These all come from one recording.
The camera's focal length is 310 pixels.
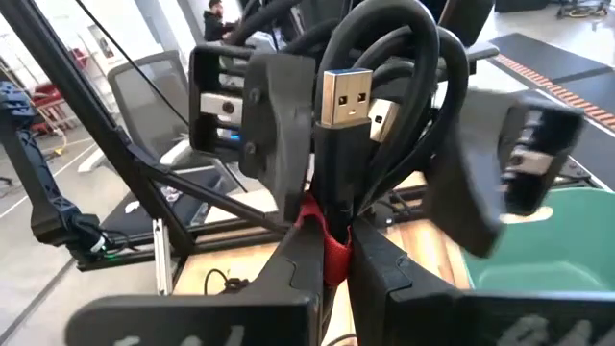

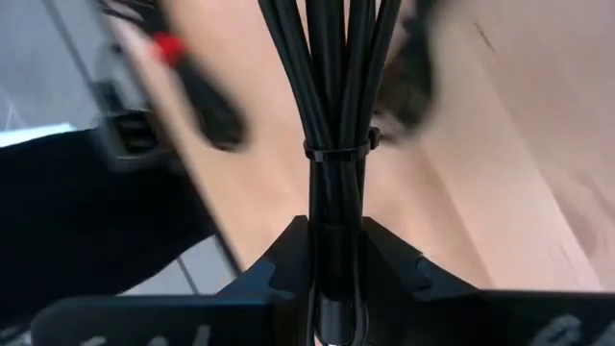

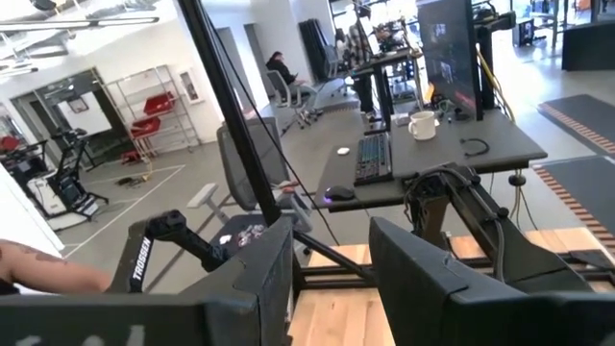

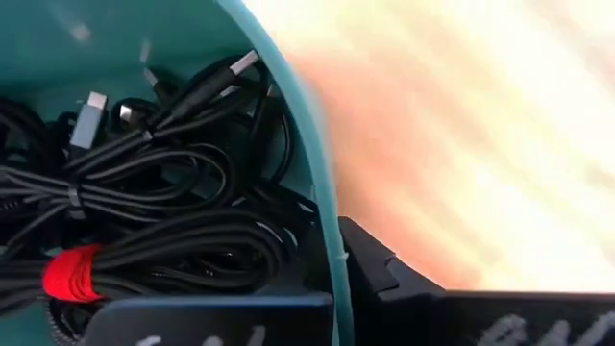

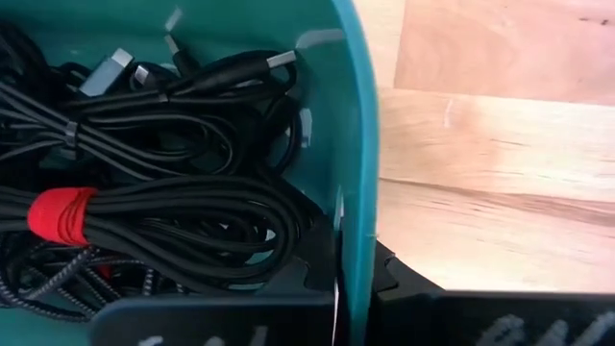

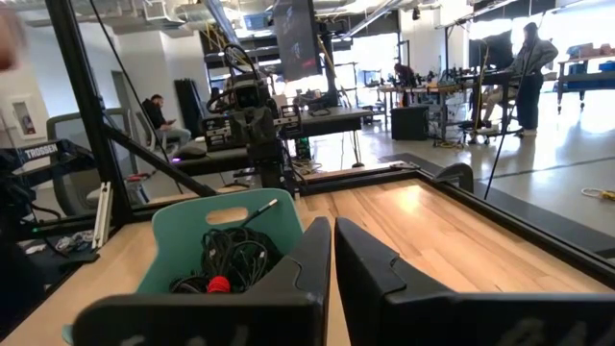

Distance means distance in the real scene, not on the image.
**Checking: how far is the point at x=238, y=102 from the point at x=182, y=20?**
It comes to 189.5 in.

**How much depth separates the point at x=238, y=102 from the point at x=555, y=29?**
Something like 138.0 in.

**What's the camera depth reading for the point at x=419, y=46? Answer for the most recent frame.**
I'd estimate 192.4 in.

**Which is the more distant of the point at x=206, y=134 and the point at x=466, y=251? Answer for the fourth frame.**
My answer is the point at x=466, y=251.

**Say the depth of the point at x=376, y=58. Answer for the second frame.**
It's 3.1 in away.

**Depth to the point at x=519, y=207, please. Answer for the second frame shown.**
Close to 5.8 in.

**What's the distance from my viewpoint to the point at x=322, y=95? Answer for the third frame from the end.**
I'd say 6.8 in.

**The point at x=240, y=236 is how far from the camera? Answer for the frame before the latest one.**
5.2 in from the camera.

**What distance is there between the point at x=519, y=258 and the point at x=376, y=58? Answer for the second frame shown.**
It's about 5.3 in.

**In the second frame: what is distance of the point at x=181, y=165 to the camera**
Around 11.5 in.

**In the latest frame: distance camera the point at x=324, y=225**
Approximately 3.9 in.

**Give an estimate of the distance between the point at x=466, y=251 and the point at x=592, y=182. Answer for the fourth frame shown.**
Around 2.8 in.

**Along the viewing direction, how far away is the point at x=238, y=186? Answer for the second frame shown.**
Approximately 10.1 in.

